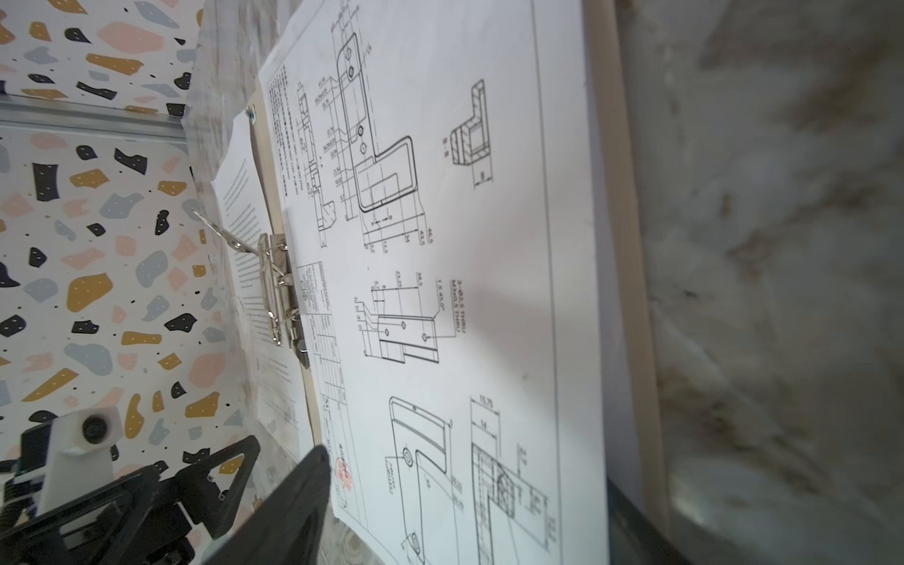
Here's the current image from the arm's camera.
**Q: how far are the fingertips from the drawing sheet near (428,118)? Reply in plain English.**
That's about 10.7 cm.

